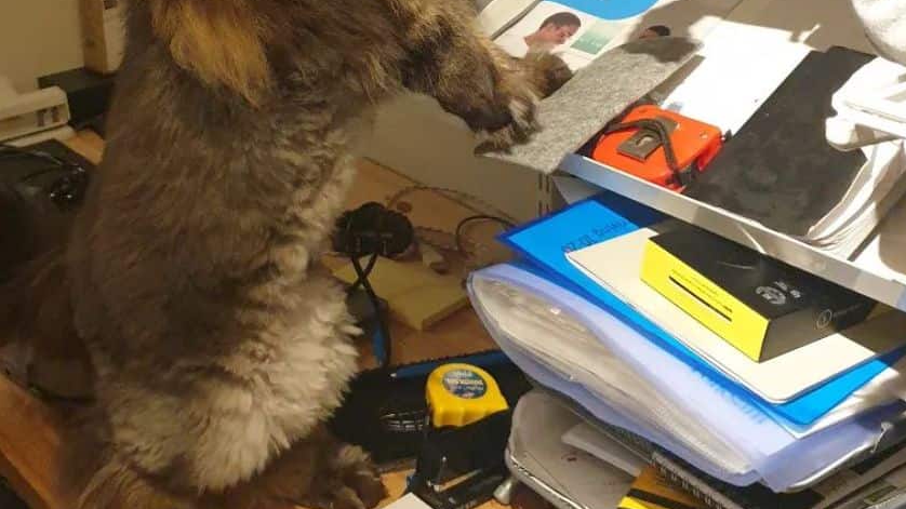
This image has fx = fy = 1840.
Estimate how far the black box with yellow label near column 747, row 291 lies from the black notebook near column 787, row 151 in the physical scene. about 9.1cm
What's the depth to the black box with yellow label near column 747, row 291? about 113.9cm
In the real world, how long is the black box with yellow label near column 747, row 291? about 13.6cm
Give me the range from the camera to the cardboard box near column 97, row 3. about 196.1cm
